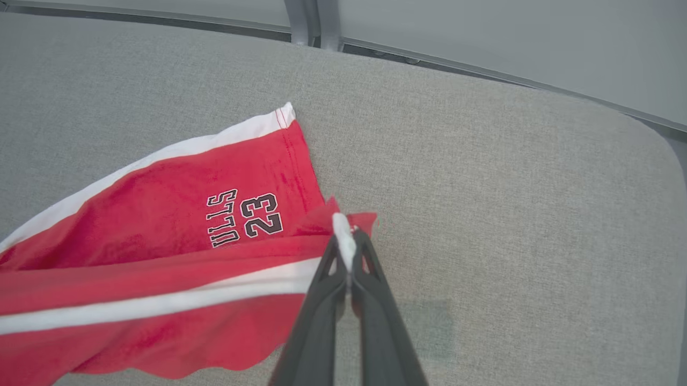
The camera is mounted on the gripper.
The distance from the camera to the spot at (260, 370) is eight inches.
From the viewpoint of this photo, the spot at (226, 153) is nine inches away.
The depth of the spot at (416, 99) is ten inches.
Of the spot at (378, 17) and the spot at (612, 19), the camera is closer to the spot at (612, 19).
Between the spot at (612, 19) and the spot at (213, 168), the distance is twenty-three inches.
Going straight from the spot at (635, 327) to the spot at (260, 370) covers twelve inches.
